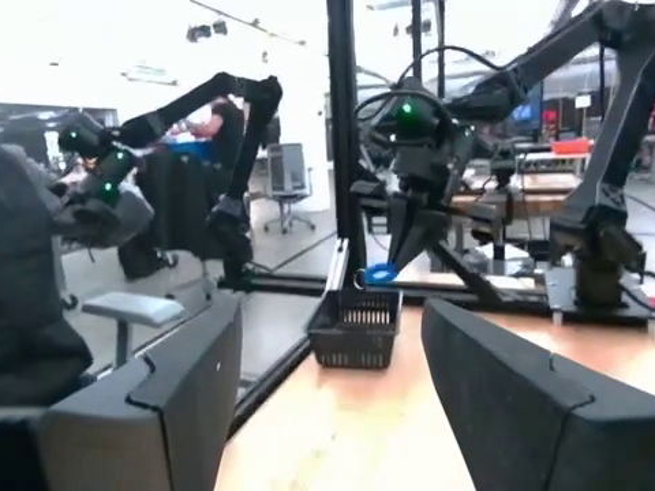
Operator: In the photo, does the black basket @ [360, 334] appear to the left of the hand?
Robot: No
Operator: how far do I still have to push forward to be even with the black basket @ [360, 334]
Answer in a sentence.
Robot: Measured along the approach axis, the fingertips are short of the black basket @ [360, 334] by 34.4cm.
